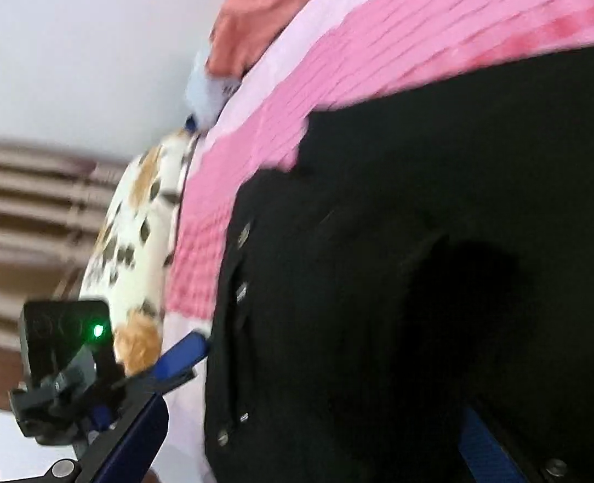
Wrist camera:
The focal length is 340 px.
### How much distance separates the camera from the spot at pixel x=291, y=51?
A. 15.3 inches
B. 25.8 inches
A

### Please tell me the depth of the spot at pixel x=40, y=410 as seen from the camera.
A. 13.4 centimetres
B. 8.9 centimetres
A

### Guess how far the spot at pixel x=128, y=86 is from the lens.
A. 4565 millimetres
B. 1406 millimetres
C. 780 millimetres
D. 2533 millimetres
C

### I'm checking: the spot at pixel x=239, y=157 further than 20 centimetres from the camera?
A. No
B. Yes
B

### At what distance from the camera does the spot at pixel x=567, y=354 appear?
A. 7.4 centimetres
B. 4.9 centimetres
A

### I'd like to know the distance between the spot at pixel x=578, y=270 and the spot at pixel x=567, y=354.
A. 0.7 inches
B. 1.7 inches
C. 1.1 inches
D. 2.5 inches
C

